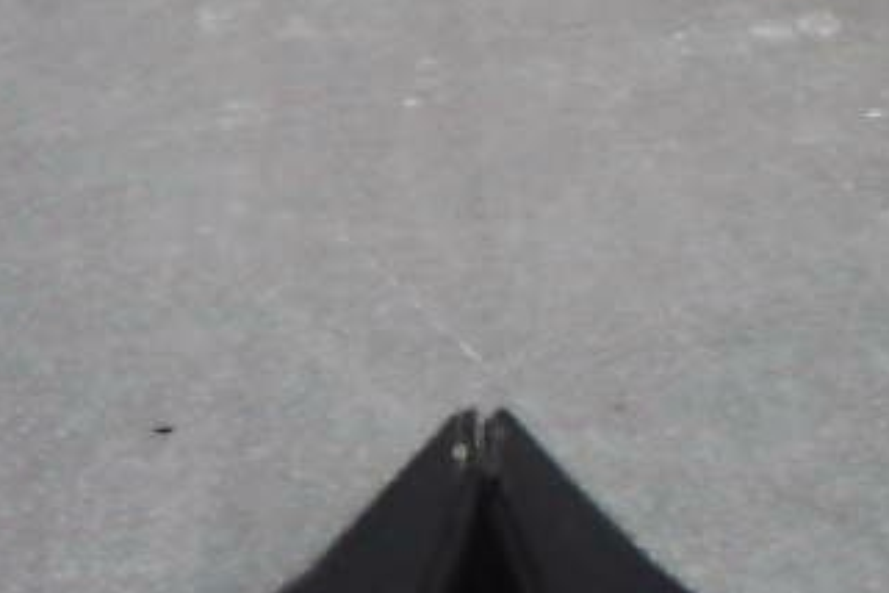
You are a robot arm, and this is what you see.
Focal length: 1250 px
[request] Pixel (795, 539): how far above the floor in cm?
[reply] 0.0 centimeters
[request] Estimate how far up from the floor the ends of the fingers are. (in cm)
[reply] 10.6 centimeters
